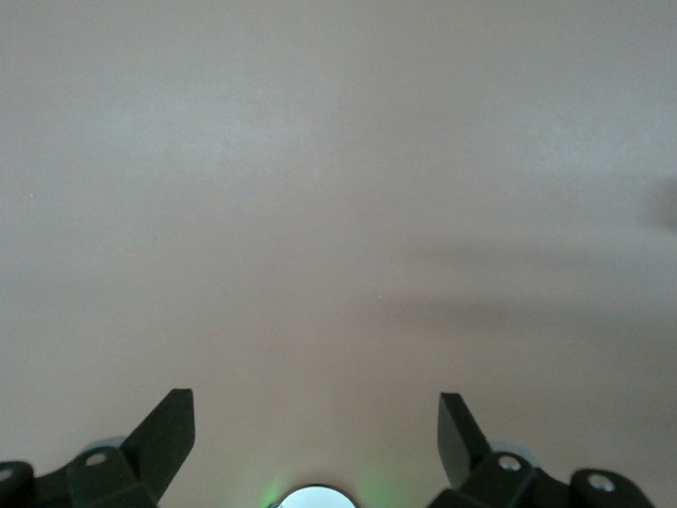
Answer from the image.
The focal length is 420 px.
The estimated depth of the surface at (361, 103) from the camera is 599mm.
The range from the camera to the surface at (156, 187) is 628mm.
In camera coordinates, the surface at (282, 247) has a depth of 638mm.
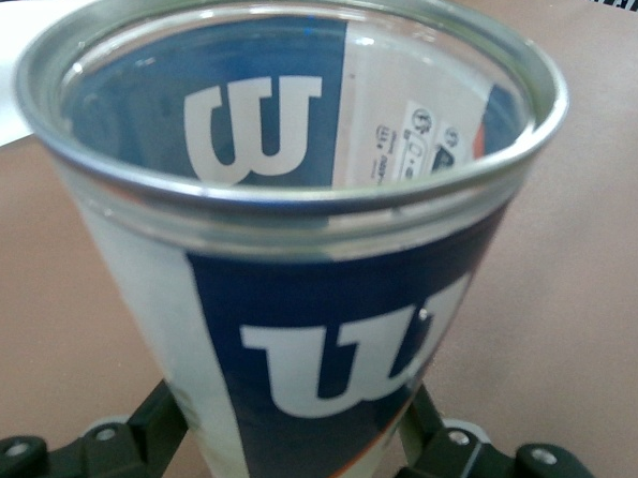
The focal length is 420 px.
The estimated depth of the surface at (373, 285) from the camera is 65mm.
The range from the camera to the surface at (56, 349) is 250mm.
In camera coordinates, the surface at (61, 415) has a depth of 223mm.
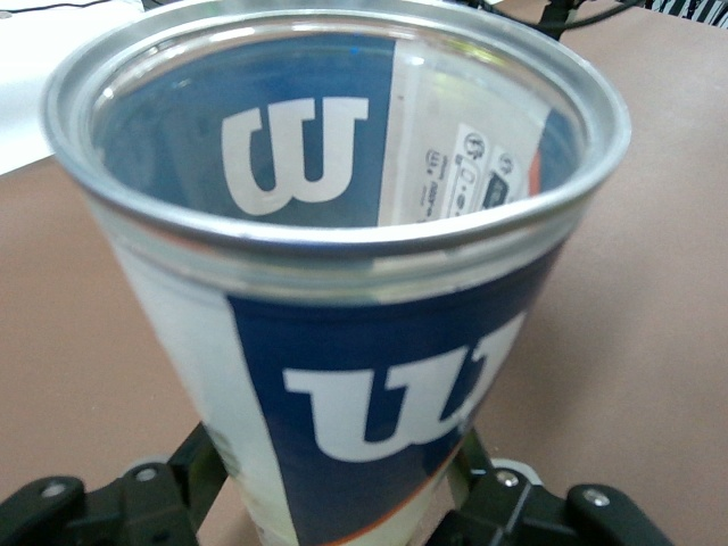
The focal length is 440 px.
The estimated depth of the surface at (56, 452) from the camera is 225mm.
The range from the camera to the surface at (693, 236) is 384mm.
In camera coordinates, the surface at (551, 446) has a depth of 245mm.
